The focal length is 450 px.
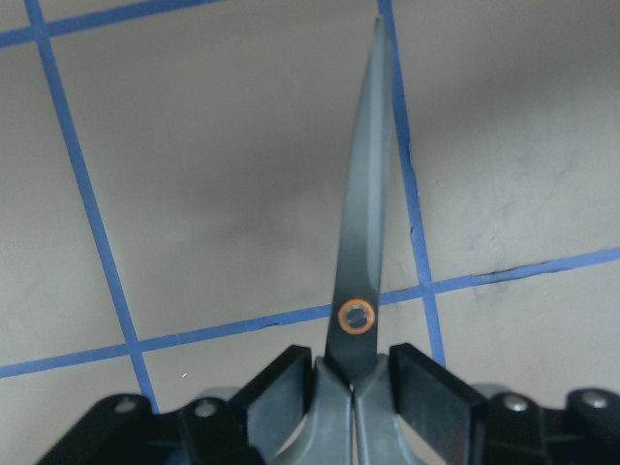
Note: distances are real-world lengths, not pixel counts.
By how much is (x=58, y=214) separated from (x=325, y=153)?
7.98 inches

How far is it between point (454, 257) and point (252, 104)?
19.2 cm

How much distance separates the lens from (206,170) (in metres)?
0.33

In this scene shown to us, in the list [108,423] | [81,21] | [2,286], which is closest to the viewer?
[108,423]

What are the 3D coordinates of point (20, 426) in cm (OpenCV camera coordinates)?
(-23.3, 15.5, 35.4)

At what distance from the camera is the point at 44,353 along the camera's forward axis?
13.63 inches

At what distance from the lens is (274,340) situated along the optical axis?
0.35 metres

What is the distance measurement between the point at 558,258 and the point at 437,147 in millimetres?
131

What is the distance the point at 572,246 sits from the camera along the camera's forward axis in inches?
13.82

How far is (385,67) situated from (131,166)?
244 millimetres

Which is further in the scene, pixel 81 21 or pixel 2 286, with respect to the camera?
pixel 2 286

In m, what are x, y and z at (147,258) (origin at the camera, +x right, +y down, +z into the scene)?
(-0.125, 0.020, 0.336)

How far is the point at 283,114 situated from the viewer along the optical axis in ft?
1.07

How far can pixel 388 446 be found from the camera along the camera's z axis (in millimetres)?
113

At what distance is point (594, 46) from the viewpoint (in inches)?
12.97

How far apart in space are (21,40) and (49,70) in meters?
0.03

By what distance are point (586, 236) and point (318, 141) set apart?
223mm

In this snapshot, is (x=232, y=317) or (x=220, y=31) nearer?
(x=220, y=31)

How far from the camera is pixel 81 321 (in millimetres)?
342

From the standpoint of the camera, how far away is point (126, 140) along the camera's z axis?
32.4cm

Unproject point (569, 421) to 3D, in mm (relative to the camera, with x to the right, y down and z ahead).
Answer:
(56, 42, 99)

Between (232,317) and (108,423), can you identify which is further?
(232,317)

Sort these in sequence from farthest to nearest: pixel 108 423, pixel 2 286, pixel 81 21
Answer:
pixel 2 286 > pixel 81 21 > pixel 108 423
